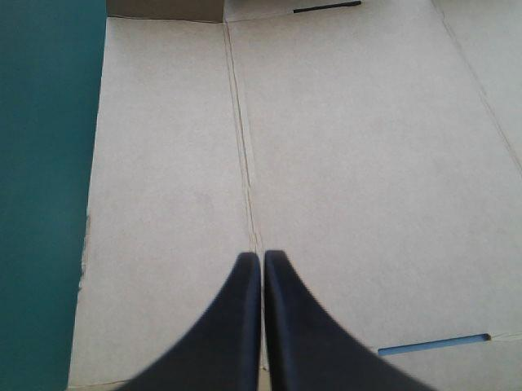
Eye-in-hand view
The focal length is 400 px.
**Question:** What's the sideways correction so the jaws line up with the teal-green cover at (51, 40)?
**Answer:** 17.6 centimeters to the left.

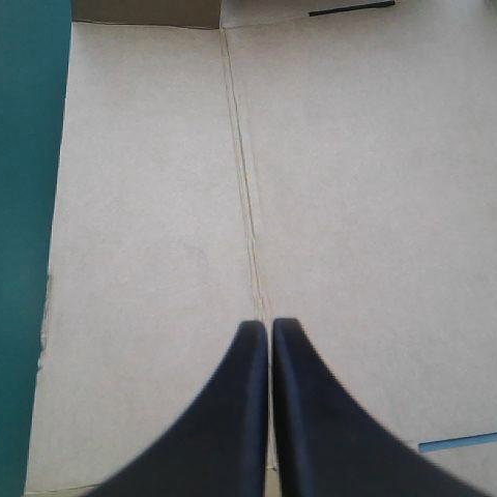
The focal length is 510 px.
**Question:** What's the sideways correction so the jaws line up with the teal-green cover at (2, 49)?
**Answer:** 17.5 centimeters to the left.

